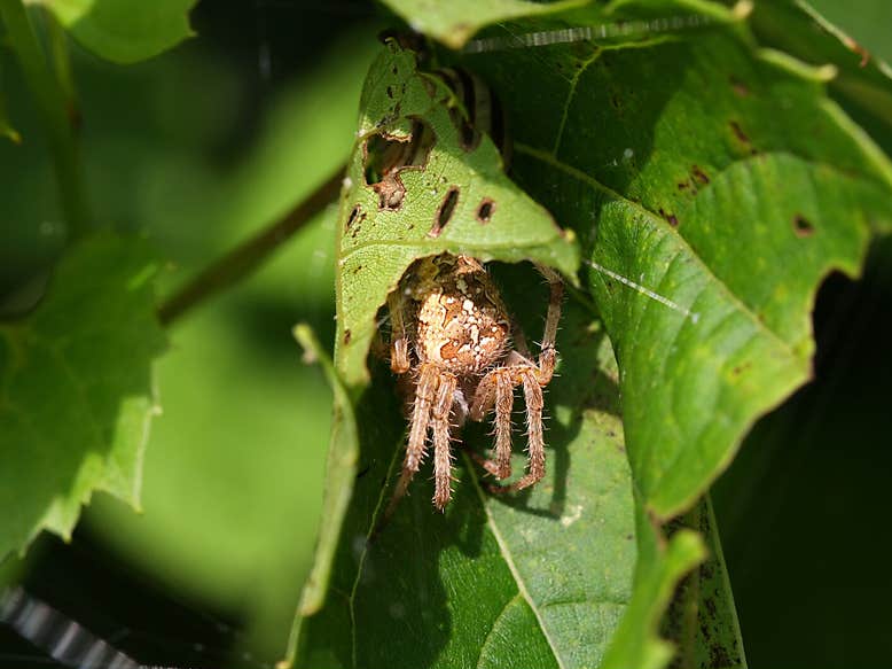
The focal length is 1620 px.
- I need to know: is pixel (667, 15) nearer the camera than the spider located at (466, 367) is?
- yes
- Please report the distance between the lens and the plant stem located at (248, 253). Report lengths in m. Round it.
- 0.16 m
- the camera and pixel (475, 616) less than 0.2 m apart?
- yes
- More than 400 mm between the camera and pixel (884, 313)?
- no
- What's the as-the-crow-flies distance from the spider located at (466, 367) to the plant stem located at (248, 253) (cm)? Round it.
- 3 cm
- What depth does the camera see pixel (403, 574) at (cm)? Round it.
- 12 cm
